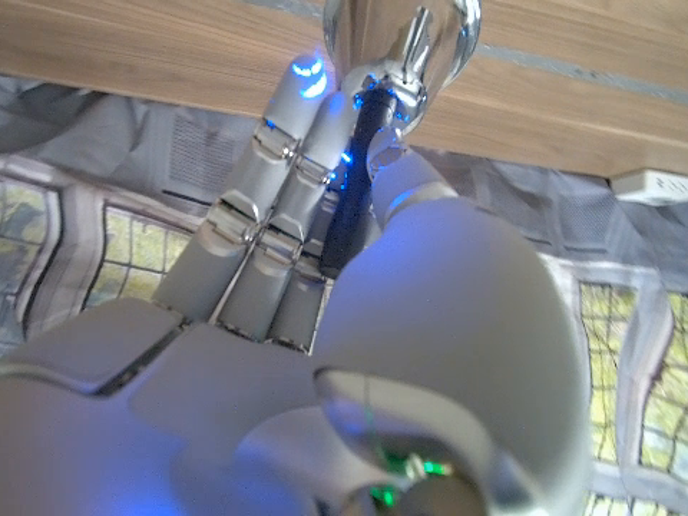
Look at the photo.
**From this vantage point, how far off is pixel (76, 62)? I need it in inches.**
17 inches.

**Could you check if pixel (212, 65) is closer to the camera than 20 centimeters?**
No.

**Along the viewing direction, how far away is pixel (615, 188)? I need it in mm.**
823 millimeters.

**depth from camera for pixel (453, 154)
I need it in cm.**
71 centimeters.

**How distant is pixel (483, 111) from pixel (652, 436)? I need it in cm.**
81 centimeters.

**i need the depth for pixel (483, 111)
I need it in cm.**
55 centimeters.

